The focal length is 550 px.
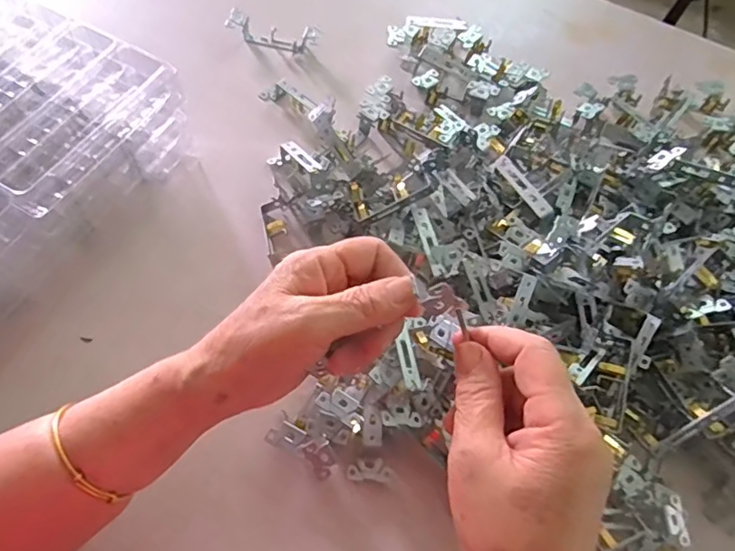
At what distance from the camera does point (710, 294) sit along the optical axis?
0.465 meters

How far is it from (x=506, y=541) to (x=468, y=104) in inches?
18.67

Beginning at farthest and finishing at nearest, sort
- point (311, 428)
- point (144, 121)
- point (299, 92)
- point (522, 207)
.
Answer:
point (299, 92) > point (522, 207) > point (144, 121) > point (311, 428)

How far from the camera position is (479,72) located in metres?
0.627

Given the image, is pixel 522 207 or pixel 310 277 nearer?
pixel 310 277

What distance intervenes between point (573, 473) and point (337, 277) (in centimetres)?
15.3

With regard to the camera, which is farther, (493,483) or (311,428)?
(311,428)

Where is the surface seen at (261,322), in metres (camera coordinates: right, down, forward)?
(-0.057, 0.025, 0.289)

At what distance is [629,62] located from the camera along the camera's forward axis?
2.193 feet

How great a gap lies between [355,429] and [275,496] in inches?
2.97

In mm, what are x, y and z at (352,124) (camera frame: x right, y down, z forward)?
(-18, -163, 600)

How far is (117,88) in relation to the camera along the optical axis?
47.4cm

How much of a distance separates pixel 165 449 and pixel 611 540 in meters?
0.297

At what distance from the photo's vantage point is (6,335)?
408 mm

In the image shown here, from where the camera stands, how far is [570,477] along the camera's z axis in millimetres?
247

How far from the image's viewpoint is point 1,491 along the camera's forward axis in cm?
28.0

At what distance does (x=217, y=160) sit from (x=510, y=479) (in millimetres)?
418

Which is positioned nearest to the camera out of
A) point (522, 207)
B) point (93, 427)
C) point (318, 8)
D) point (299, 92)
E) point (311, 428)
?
point (93, 427)

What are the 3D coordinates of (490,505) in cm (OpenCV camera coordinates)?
(5.4, 10.2, 25.0)

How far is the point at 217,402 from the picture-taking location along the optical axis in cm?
29.6

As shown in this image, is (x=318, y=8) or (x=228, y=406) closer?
(x=228, y=406)

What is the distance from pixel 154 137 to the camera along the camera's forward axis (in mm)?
476

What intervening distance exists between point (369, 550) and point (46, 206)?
0.345 metres
